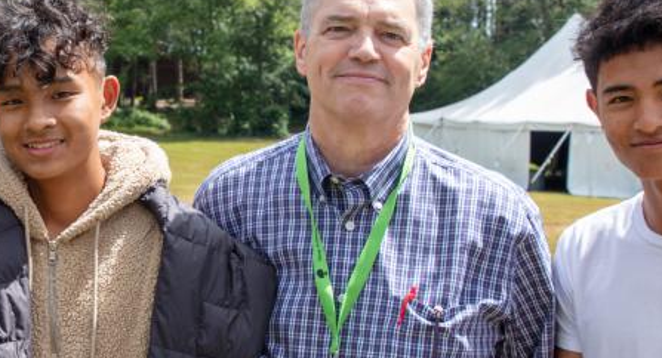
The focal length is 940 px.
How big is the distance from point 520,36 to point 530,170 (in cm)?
1661

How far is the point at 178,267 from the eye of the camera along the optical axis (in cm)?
229

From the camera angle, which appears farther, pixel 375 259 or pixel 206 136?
pixel 206 136

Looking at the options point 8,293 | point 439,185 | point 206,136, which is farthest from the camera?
point 206,136

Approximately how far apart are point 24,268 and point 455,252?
1082 millimetres

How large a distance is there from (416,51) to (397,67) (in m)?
0.12

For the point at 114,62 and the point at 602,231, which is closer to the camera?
the point at 602,231

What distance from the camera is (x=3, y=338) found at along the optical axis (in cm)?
210

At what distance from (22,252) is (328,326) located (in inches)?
30.8

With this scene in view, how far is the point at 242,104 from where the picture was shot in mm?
39611

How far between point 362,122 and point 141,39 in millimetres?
38306

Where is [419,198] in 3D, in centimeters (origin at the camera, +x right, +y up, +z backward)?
(23, -5, -253)

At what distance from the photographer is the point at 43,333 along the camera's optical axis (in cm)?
224

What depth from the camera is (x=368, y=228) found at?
2501 mm

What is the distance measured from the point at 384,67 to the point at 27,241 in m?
1.01

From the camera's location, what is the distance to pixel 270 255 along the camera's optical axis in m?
2.53

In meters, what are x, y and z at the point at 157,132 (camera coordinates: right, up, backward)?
(-7.23, 1.95, -38.83)

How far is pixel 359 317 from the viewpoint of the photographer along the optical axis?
2401 mm

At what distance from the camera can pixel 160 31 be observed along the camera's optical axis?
39775 millimetres

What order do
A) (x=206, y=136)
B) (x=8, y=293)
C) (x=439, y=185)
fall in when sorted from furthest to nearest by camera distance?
(x=206, y=136)
(x=439, y=185)
(x=8, y=293)

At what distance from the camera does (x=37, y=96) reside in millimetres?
2265

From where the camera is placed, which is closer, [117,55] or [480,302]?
[480,302]

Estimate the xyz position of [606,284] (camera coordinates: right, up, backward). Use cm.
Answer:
(69, -27, -245)
